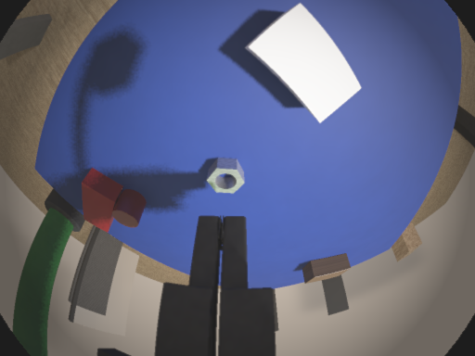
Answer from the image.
Operator: What is the current distance between the fingertips and the cylinder at (129, 208)?
A: 7 inches
B: 4 inches
C: 13 inches
D: 2 inches
Robot: B: 4 inches
Operator: What is the current distance between the fingertips and the box at (326, 268)?
A: 13 inches
B: 22 inches
Robot: A: 13 inches
Operator: What is the current distance between the fingertips and the block at (99, 198)?
A: 11 inches
B: 5 inches
Robot: B: 5 inches
Operator: What is the current distance between the fingertips and the block at (306, 61)?
A: 4 inches
B: 7 inches
C: 2 inches
D: 12 inches
Robot: A: 4 inches
Operator: What is the current distance between the fingertips and the spot at (298, 26)?
A: 5 inches
B: 2 inches
C: 1 inch
Robot: A: 5 inches
Operator: What is the current distance between the fingertips and the spot at (412, 185)?
A: 12 inches
B: 23 inches
Robot: A: 12 inches
Operator: Is the pointing axis of your fingers within 1 inch of the spot at (204, 76)?
A: Yes
B: No
Robot: B: No
